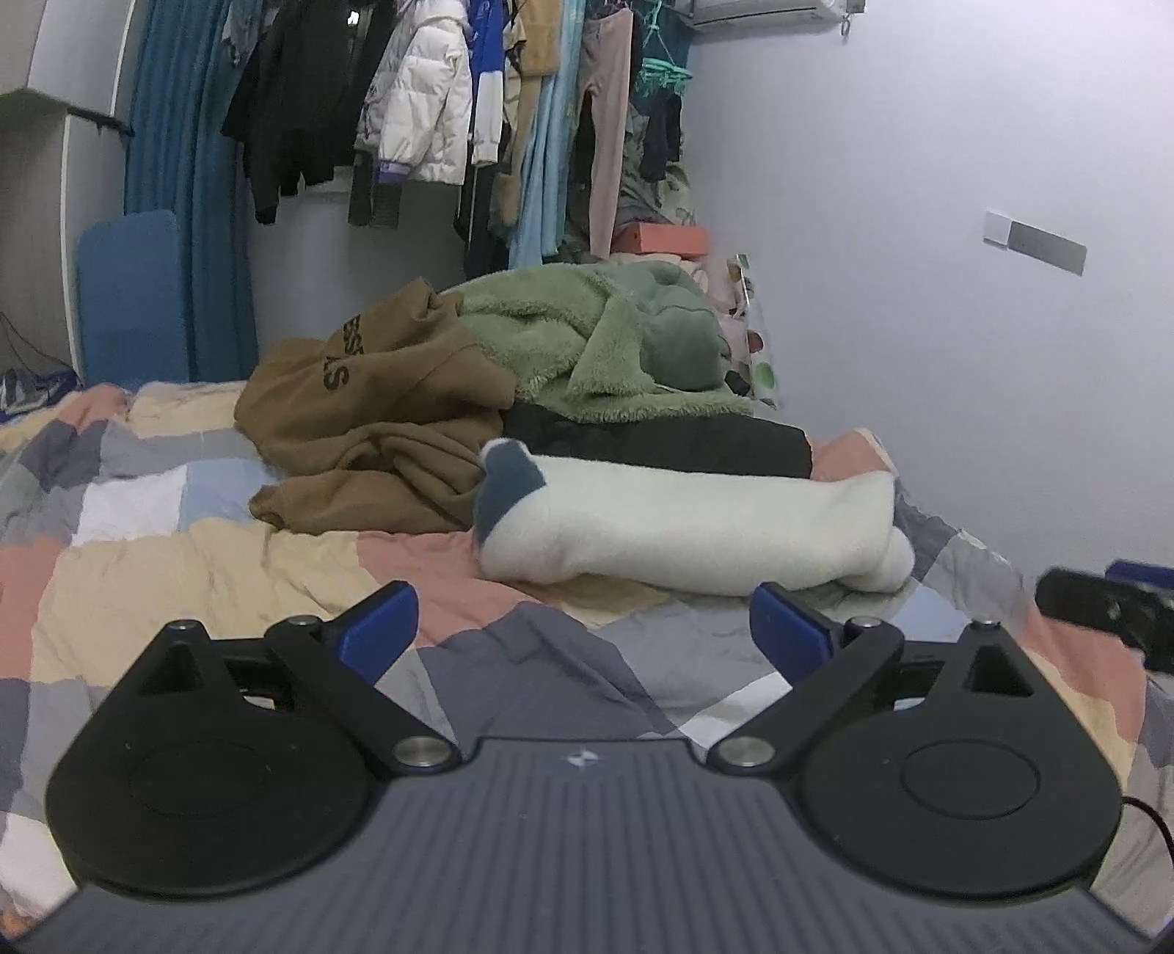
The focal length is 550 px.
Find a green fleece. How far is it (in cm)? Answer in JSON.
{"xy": [602, 346], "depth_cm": 85.8}
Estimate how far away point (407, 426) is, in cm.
67.2
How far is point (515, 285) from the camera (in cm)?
92.0
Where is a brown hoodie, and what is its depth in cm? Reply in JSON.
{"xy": [367, 434], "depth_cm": 67.6}
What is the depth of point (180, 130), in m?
1.538
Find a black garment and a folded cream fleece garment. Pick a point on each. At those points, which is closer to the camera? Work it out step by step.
Black garment: at (661, 441), depth ~ 77.0 cm
Folded cream fleece garment: at (698, 525), depth ~ 56.8 cm
Comparison: 56.8 < 77.0
Closer: folded cream fleece garment
